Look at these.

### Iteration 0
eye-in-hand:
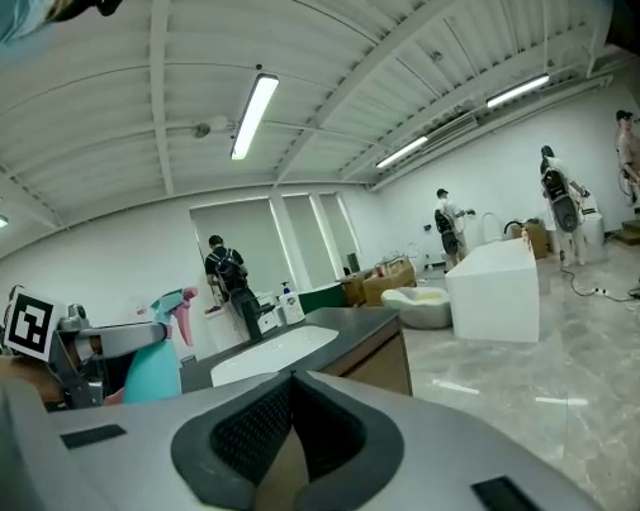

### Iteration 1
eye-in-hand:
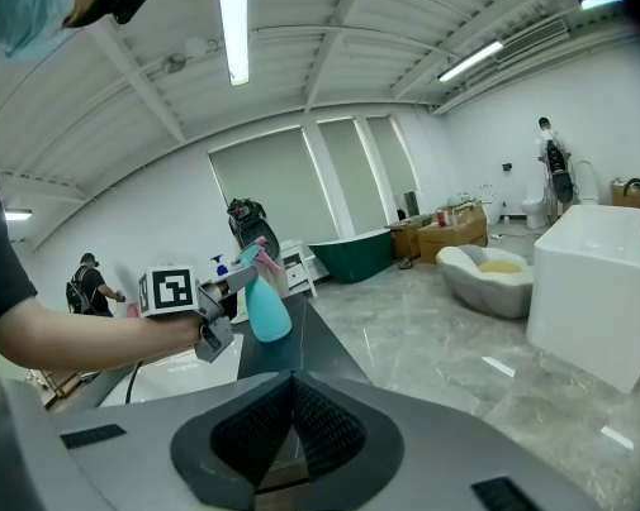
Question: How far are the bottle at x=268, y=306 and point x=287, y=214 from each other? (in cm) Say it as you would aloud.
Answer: two hundred seventy-four centimetres

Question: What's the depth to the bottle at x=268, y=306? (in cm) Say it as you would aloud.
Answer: thirty-six centimetres

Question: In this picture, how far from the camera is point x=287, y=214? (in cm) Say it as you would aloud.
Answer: two hundred ninety-seven centimetres

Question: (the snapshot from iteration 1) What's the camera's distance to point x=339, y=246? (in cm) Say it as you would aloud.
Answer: two hundred forty-seven centimetres

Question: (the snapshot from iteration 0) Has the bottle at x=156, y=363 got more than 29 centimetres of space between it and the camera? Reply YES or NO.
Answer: NO

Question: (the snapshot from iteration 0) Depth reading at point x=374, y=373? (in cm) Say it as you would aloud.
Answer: fifty-four centimetres

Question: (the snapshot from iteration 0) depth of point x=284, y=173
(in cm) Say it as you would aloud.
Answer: three hundred thirty-five centimetres

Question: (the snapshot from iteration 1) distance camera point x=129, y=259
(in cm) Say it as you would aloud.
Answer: two hundred nine centimetres

